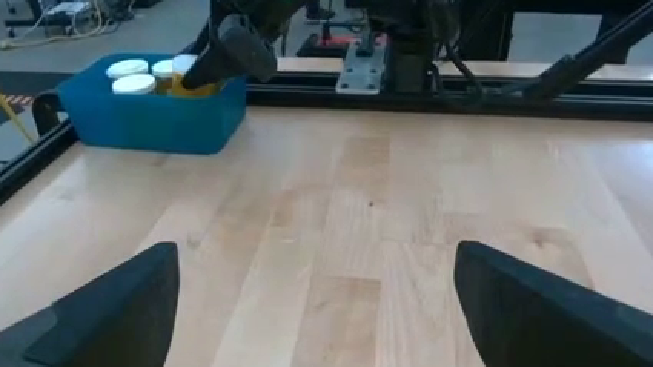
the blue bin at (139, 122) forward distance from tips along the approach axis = 40 cm.
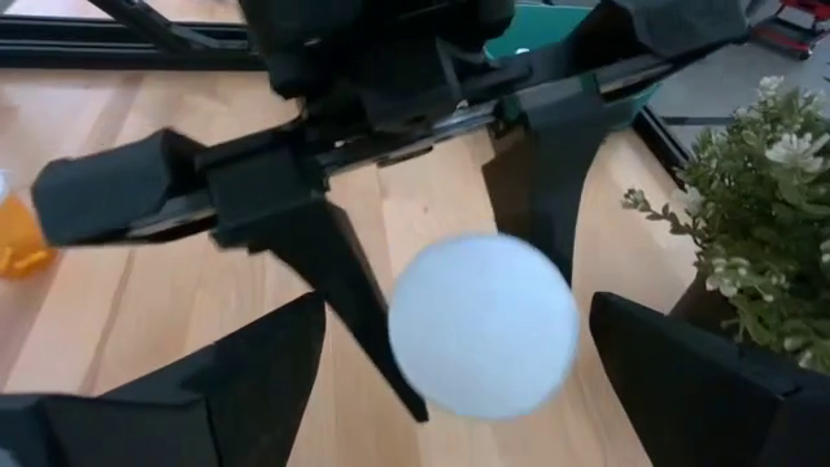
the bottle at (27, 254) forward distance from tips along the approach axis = 16 cm.
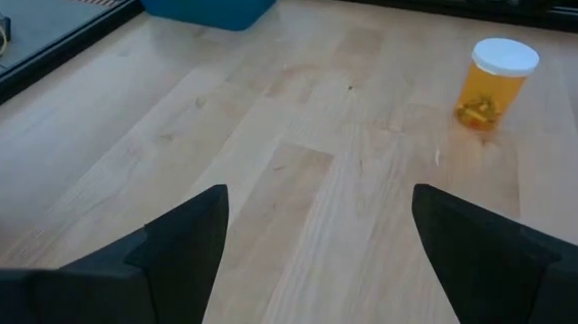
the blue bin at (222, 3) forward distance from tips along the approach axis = 34 cm.
